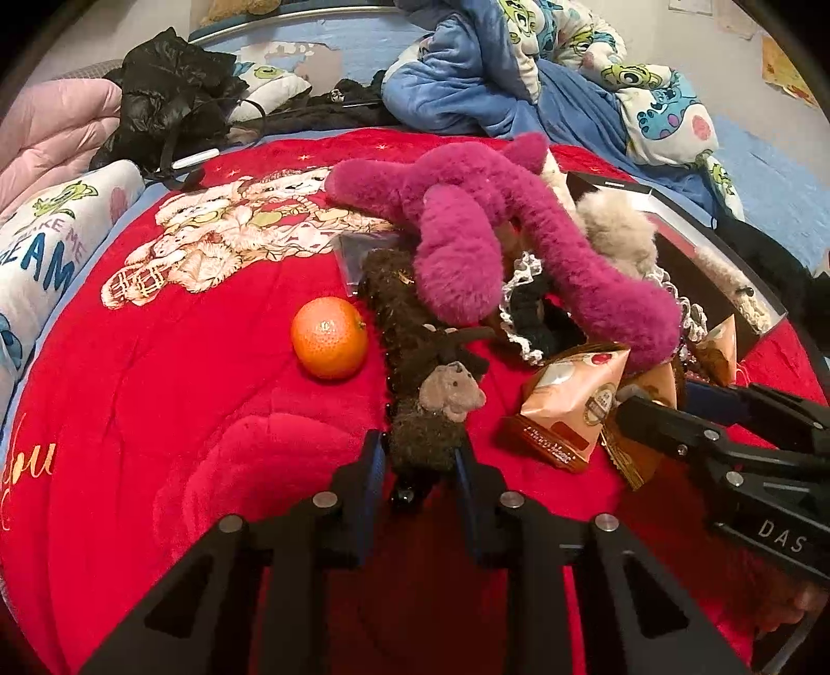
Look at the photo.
closest to lens, the magenta plush located at (459, 190) or the red blanket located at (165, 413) ... The red blanket.
the beige plush located at (451, 390) distance from viewpoint ... 11.1 centimetres.
the beige plush located at (451, 390) est. width ... 2.0 centimetres.
